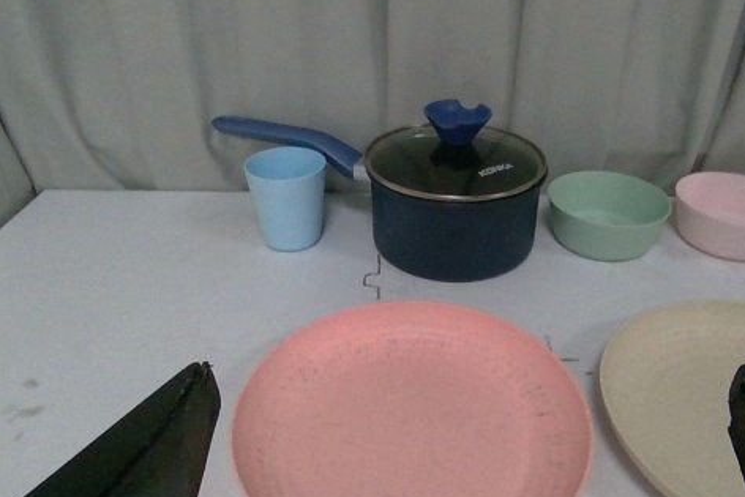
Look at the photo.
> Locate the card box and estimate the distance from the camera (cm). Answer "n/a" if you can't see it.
n/a
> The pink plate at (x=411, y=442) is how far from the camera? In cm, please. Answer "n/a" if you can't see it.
The pink plate at (x=411, y=442) sits about 41.9 cm away.
